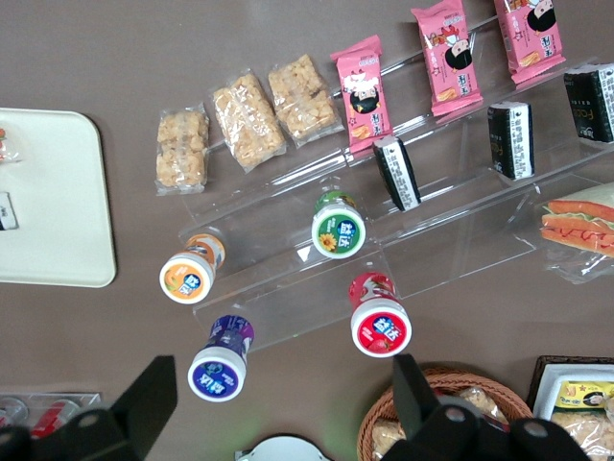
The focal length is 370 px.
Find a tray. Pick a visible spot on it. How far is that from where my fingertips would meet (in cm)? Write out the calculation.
Where the fingertips would meet: pixel (288, 358), depth: about 15.5 cm
Tray: pixel (60, 245), depth: about 56.8 cm
Forward = object depth - fingertip depth = 56.8 - 15.5 = 41.3 cm
Right of the fingertips: about -37.8 cm
Down from the fingertips: about -3.1 cm
Total distance = sqrt(forward^2 + right^2 + down^2) = sqrt(41.3^2 + (-37.8)^2 + (-3.1)^2) = 56.1 cm
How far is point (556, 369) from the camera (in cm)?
58.3
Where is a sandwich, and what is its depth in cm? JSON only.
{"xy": [578, 220], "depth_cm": 34.6}
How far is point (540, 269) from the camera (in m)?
0.560
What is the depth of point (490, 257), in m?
0.552
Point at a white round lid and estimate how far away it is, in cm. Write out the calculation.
Position in the image: (186, 278)
Opposite edges: (168, 260), (204, 296)
Size in pixels = sqrt((204 - 168)^2 + (296 - 260)^2) = 51 px
Actual size: about 5.4 cm
Distance from the camera = focal length * actual size / size in pixels = 370 * 5.4 / 51 = 39.2 cm
